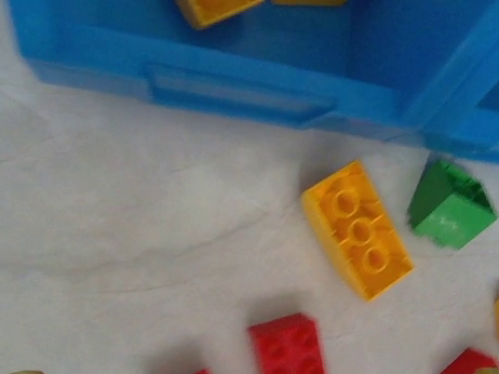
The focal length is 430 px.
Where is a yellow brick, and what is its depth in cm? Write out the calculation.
Location: (349, 219)
Opposite edges: (327, 178), (386, 288)
Size in pixels = √((386 - 327)² + (288 - 178)²) = 125 px
True size ≈ 6.2 cm
Depth = focal length × true size / size in pixels = 430 × 6.2 / 125 = 21.3 cm
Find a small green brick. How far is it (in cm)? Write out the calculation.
Location: (449, 210)
Opposite edges: (416, 190), (487, 226)
Size in pixels = √((487 - 416)² + (226 - 190)²) = 80 px
True size ≈ 4.0 cm
Depth = focal length × true size / size in pixels = 430 × 4.0 / 80 = 21.5 cm
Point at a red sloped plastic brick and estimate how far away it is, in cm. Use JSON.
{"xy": [286, 342], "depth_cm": 20.4}
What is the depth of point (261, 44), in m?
0.21
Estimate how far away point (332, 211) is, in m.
0.20
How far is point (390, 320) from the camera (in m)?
0.24
